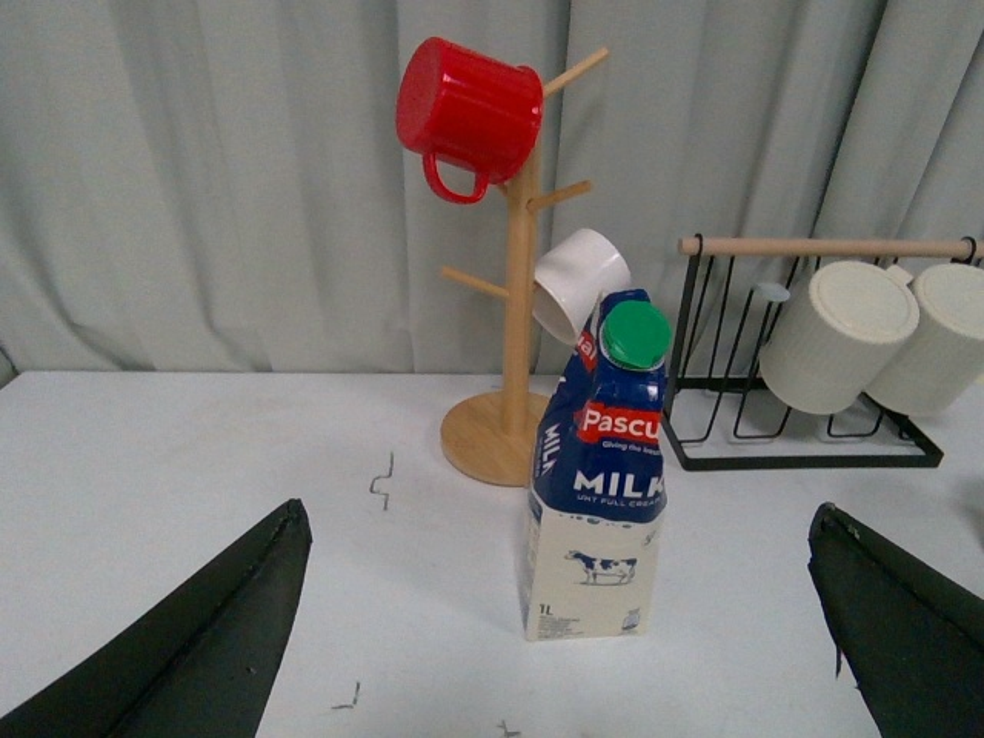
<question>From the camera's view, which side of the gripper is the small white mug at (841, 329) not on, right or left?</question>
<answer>left</answer>
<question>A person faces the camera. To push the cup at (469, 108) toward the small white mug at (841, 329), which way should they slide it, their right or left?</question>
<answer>left</answer>
